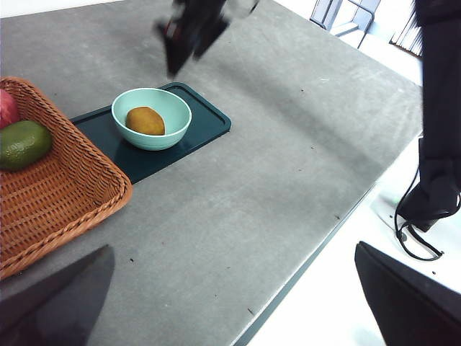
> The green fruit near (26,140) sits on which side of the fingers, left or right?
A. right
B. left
B
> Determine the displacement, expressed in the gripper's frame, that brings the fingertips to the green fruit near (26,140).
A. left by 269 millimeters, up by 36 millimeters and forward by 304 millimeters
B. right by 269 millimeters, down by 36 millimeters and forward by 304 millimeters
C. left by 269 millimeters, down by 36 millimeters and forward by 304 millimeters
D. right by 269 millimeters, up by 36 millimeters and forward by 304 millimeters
C
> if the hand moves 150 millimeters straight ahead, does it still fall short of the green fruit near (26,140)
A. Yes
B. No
A
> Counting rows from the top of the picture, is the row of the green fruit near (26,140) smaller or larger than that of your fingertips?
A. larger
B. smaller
B
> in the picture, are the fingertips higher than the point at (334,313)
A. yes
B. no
A
